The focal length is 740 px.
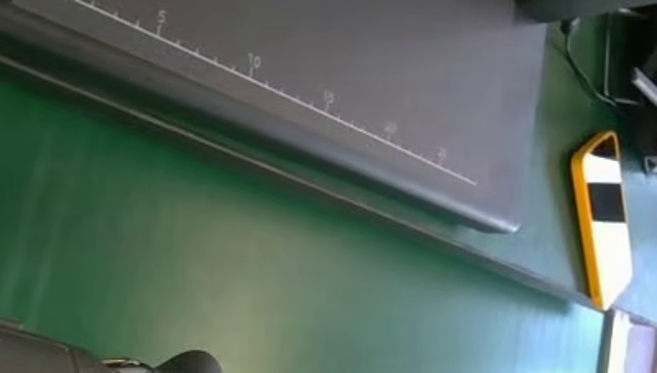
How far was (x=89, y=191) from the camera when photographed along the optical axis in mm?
334

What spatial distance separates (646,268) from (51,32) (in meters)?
0.678

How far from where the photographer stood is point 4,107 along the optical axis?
0.997 feet

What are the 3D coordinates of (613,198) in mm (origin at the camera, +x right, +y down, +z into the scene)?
(260, 11, 680)

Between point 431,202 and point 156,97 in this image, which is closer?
point 156,97

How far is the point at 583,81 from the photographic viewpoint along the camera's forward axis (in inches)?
25.61

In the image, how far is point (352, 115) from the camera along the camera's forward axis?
0.376 metres

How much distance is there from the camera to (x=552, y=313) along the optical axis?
0.662 m

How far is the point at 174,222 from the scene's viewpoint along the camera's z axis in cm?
36.8

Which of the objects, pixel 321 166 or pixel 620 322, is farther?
pixel 620 322

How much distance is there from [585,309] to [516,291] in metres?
0.136

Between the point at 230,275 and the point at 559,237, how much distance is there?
0.336 metres

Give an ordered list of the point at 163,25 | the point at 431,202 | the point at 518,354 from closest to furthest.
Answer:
1. the point at 163,25
2. the point at 431,202
3. the point at 518,354

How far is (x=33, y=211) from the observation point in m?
0.316

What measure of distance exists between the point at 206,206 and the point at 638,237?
1.720 feet

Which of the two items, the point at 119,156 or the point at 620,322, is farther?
the point at 620,322

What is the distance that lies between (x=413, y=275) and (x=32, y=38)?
1.044ft

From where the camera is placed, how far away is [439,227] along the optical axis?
1.635 feet

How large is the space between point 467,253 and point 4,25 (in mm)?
363

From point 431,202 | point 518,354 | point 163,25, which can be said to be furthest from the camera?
point 518,354

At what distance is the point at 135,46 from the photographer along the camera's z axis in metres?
0.286

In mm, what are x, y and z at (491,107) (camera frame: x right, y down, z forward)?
(103, -50, 472)

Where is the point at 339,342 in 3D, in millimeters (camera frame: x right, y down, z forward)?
(6, 99, 461)
